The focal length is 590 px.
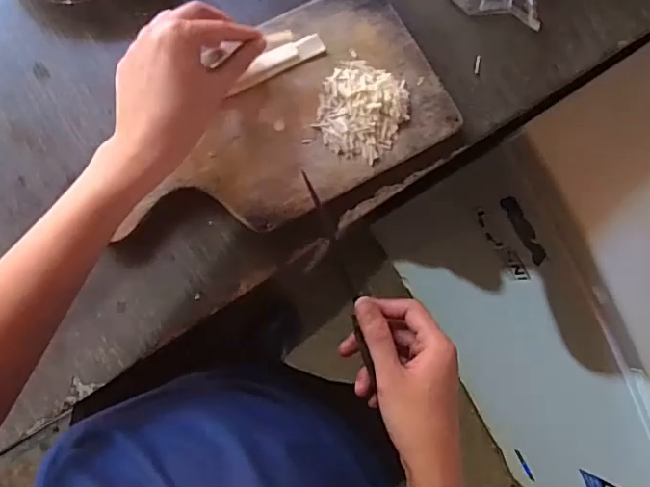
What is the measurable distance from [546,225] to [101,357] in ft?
1.738

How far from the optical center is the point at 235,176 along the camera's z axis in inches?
18.73

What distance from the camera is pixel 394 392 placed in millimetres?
421

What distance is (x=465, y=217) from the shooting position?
2.933ft

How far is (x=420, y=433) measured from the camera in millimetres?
408

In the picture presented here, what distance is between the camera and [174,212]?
0.478 m

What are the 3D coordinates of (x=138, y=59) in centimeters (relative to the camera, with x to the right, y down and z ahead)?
(-12.8, -13.3, 39.1)

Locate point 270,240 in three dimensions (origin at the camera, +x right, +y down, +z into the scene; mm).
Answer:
(-44, -3, 486)

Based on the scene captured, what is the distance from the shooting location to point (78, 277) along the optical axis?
374mm

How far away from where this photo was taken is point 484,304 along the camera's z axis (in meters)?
1.020

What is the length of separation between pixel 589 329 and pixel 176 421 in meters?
0.543

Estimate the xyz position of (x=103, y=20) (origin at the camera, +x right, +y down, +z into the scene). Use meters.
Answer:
(-0.192, -0.207, 0.481)

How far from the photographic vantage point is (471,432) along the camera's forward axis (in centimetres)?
139.3

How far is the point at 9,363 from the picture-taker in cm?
34.6
